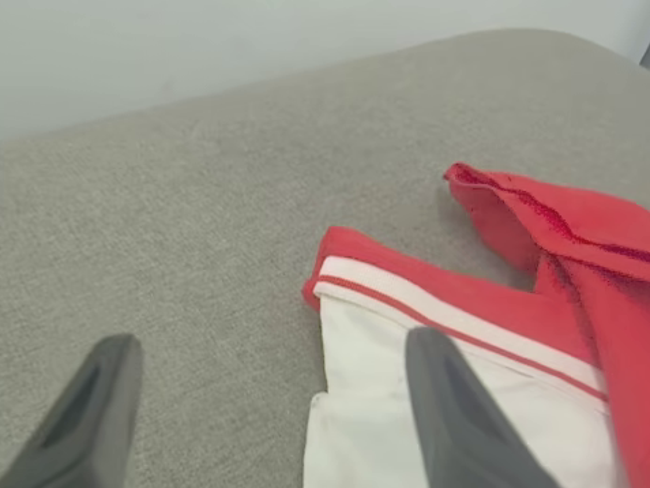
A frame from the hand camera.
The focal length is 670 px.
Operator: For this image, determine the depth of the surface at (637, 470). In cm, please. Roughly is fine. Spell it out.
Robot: twenty-one centimetres
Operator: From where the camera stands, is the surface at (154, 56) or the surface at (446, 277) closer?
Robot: the surface at (446, 277)
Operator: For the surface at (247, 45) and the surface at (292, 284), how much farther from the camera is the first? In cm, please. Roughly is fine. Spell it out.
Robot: thirty-four centimetres
